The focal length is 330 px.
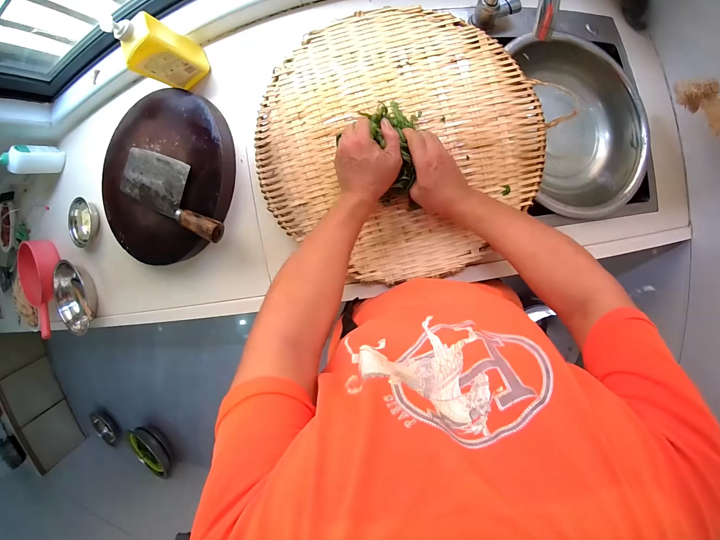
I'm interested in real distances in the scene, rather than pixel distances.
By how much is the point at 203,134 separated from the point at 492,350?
0.579 meters

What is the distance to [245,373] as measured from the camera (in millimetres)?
314

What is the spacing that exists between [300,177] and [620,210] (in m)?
0.615

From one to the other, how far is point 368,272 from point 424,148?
8.87 inches

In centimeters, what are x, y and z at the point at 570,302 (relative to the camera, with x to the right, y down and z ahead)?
(24.0, 3.9, 32.3)

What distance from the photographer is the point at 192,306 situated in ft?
2.097

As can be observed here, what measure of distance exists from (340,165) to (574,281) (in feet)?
1.169

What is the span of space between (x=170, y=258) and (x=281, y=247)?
0.755ft

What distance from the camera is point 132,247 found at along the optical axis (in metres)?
0.597

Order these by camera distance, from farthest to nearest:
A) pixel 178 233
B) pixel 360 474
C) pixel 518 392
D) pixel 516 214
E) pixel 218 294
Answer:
pixel 218 294 > pixel 178 233 > pixel 516 214 > pixel 518 392 > pixel 360 474

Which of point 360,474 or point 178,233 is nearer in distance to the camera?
point 360,474

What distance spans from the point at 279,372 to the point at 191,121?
19.54 inches

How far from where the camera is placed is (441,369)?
0.932 feet

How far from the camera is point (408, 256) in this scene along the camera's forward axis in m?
0.556

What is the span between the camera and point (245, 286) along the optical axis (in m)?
0.615

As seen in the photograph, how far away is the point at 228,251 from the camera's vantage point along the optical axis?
2.014ft

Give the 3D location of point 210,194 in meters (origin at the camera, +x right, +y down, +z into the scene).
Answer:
(-0.273, -0.135, 0.552)

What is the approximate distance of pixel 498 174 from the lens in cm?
50.9

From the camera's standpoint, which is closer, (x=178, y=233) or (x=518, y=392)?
(x=518, y=392)

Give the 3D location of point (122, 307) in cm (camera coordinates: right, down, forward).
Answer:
(-59.6, 9.8, 67.2)

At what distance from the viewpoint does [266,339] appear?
1.073 ft

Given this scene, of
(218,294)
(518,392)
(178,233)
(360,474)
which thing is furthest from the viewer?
(218,294)
